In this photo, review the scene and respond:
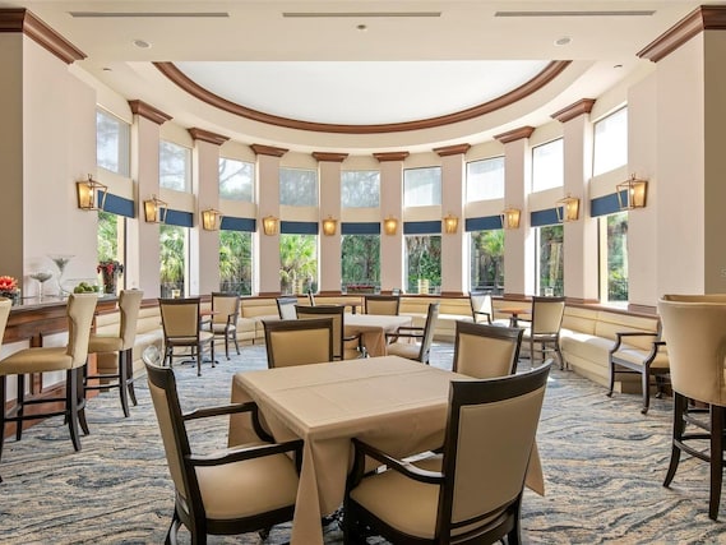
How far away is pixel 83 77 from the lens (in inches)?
237

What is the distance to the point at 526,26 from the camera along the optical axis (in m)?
4.60

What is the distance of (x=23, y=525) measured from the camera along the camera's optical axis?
2406 mm

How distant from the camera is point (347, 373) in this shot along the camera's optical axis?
263 centimetres

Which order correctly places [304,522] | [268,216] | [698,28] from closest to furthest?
[304,522], [698,28], [268,216]

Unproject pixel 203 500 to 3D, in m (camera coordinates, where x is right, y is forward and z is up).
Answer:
(-0.62, 1.70, -0.89)

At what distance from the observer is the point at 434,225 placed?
32.0 feet

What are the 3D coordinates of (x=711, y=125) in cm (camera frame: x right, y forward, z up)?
(351, 444, 148)

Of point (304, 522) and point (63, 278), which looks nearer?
point (304, 522)

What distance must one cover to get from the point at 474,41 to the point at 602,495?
14.9 ft

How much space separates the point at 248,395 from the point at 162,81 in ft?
20.0

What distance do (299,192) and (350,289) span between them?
8.18 feet

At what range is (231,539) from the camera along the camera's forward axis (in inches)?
91.1

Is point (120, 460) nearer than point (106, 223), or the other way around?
point (120, 460)

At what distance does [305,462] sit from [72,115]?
19.4ft

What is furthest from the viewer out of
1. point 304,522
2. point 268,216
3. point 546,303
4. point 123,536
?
point 268,216

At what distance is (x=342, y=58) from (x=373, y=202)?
195 inches

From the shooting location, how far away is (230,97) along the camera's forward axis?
7.95m

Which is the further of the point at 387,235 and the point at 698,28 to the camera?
the point at 387,235

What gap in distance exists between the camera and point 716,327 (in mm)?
2486

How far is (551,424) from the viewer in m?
4.09

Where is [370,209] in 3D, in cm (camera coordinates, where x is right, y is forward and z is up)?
(17, 1006, 144)

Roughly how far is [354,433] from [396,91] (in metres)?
7.00
